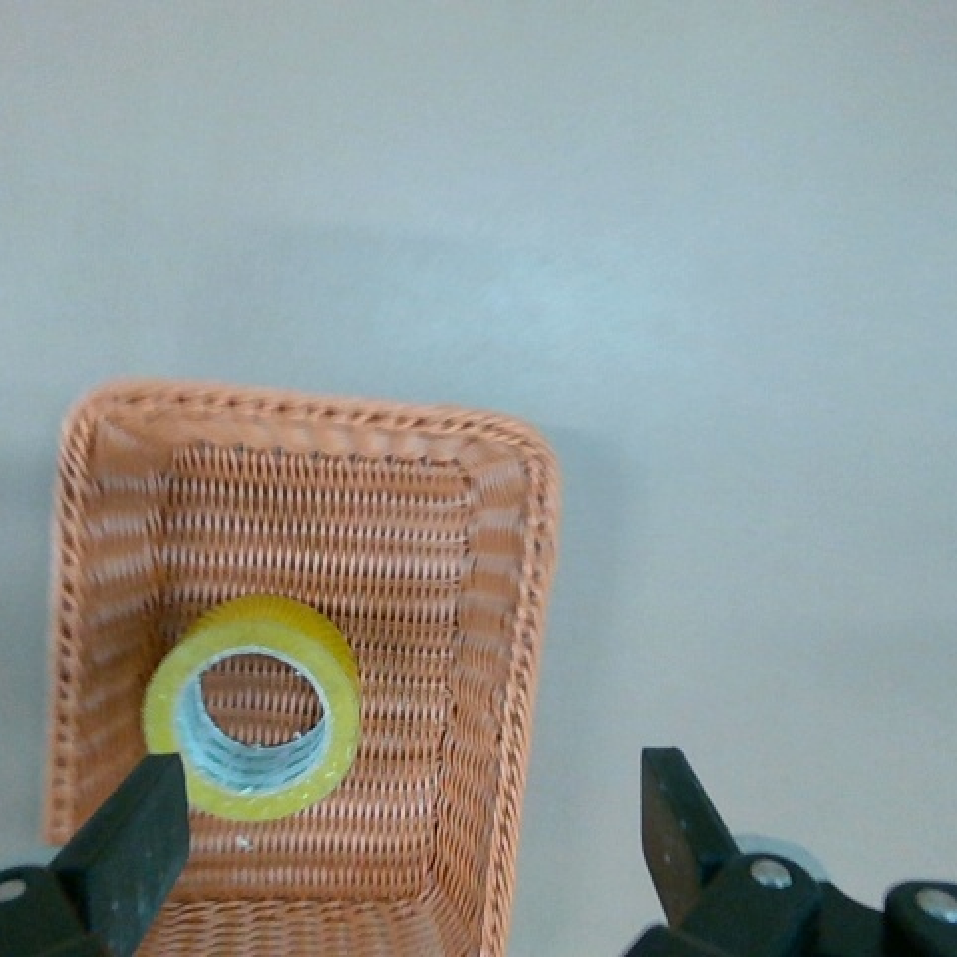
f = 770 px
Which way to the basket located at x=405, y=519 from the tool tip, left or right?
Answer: Left
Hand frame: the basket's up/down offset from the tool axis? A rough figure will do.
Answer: 7 millimetres up
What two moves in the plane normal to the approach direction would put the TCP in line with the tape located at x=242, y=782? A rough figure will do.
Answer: 106 millimetres to the left, 129 millimetres down
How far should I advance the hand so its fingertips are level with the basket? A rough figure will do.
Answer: Approximately 275 millimetres
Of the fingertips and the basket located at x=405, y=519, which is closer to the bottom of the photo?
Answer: The fingertips
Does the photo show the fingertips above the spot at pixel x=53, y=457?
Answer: No
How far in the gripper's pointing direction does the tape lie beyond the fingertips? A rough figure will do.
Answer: Approximately 234 millimetres
